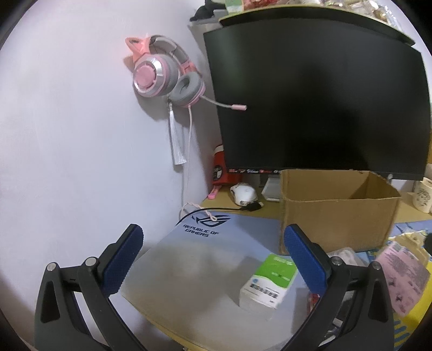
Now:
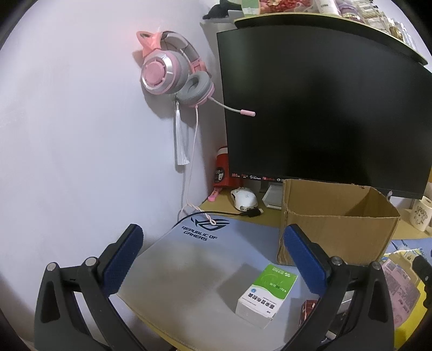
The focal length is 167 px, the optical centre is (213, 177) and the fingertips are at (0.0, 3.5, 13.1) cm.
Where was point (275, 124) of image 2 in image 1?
[268, 117]
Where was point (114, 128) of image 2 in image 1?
[110, 132]
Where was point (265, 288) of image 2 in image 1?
[267, 277]
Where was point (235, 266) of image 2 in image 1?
[237, 260]
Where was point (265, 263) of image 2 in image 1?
[266, 254]
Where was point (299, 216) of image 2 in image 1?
[296, 203]
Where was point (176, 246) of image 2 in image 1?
[179, 244]
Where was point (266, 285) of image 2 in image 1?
[268, 274]
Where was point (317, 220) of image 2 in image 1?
[315, 205]
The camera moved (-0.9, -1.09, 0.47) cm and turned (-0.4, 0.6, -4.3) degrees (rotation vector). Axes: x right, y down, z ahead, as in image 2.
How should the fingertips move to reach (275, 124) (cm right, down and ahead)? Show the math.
In image 1: (268, 117)
Lens distortion: small
Corrected for the turn = (268, 117) rotated by (0.4, -0.6, 4.3) degrees = (271, 120)
Shift in x = 271 - 275 = -4 px, too small to triangulate
Estimated depth: about 31.7 cm
Right of the camera: about 12.8 cm
Down from the camera: about -10.9 cm
From the fingertips = (right, down, depth) - fingertips = (12.8, -10.9, 31.7) - (0.0, 3.5, 13.1) = (12.8, -14.4, 18.6) cm
Between the fingers? no
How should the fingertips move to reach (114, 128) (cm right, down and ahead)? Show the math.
In image 1: (110, 132)
Lens distortion: too large to triangulate
Estimated depth: about 25.2 cm
Right of the camera: about -17.9 cm
Down from the camera: about -8.8 cm
From the fingertips = (right, down, depth) - fingertips = (-17.9, -8.8, 25.2) - (0.0, 3.5, 13.1) = (-17.9, -12.3, 12.1) cm
Between the fingers? no
